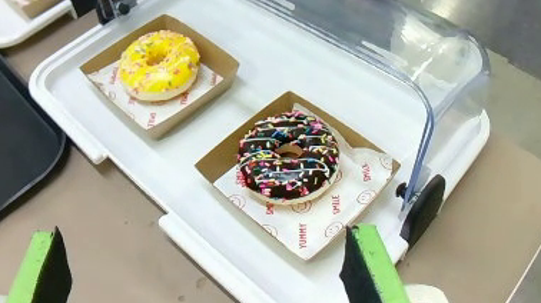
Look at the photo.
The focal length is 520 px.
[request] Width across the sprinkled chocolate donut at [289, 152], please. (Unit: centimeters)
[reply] About 9 cm
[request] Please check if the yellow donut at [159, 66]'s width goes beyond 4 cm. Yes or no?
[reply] Yes
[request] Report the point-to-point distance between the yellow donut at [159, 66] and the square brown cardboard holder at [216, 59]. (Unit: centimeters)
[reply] About 7 cm
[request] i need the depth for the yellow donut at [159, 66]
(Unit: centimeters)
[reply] About 56 cm
